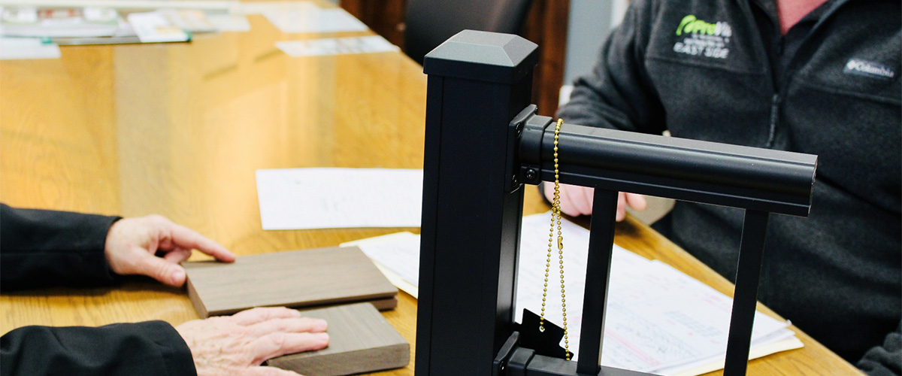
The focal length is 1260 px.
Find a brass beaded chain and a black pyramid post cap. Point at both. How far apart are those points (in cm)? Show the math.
Brass beaded chain: pixel (560, 247), depth ≈ 103.3 cm
Black pyramid post cap: pixel (482, 57), depth ≈ 96.5 cm
Gap across the image ≈ 16.3 cm
Depth gap = 103.3 - 96.5 = 6.8 cm
Straight-line distance = √(gap across the image² + depth gap²) = √(16.3² + 6.8²) = 17.7 cm
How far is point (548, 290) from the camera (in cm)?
136.0
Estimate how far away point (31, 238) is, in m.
1.35
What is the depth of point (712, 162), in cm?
94.2
